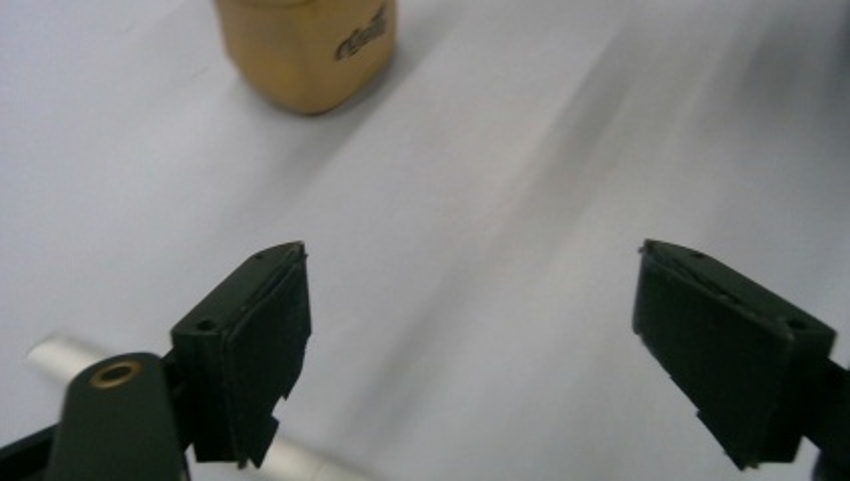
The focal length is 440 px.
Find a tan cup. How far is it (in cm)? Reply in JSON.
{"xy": [307, 45], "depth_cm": 17.5}
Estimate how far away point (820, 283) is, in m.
0.182
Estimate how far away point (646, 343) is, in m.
0.093
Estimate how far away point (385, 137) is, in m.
0.210
